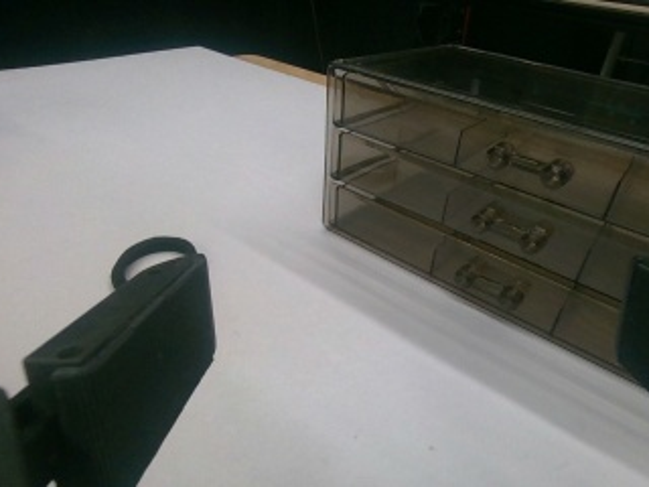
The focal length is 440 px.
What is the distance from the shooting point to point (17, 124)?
416mm

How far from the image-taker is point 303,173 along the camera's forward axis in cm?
36.0

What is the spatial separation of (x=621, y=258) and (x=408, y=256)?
10.9cm

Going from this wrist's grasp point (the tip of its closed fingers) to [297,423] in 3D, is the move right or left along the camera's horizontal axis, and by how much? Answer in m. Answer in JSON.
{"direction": "left", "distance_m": 0.030}

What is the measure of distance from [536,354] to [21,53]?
768 millimetres

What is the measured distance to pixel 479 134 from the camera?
19.7 cm

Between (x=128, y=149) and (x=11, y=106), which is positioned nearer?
(x=128, y=149)

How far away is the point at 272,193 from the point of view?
0.328 meters

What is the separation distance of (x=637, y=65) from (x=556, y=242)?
63.62 inches

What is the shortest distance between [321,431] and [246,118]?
0.358 meters

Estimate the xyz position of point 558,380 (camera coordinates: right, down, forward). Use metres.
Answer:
(0.108, 0.063, 0.193)

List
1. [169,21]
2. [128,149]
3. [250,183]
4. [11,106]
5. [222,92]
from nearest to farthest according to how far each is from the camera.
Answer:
[250,183] < [128,149] < [11,106] < [222,92] < [169,21]

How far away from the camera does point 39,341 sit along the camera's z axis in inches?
8.15

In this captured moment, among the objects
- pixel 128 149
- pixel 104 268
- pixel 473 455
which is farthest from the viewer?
pixel 128 149

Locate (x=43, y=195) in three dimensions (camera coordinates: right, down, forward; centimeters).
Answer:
(-18.8, -3.2, 31.3)

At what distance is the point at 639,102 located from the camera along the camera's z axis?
25.5 cm

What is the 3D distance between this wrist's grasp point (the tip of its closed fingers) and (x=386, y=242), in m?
0.151

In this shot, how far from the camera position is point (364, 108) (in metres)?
0.236

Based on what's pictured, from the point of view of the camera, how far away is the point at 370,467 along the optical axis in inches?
6.27

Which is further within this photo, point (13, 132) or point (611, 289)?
point (13, 132)

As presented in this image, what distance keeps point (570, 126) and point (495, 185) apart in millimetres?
40

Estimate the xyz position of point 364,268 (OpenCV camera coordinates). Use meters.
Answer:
(0.024, 0.015, 0.258)

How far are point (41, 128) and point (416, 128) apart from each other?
0.354 metres

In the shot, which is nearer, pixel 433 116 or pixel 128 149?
pixel 433 116

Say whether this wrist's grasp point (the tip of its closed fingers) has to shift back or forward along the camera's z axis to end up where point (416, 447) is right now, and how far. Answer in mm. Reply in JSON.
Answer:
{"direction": "forward", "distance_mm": 55}

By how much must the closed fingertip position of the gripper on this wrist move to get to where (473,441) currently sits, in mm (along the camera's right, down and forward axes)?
(40, 72, 57)

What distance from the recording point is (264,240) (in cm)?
27.8
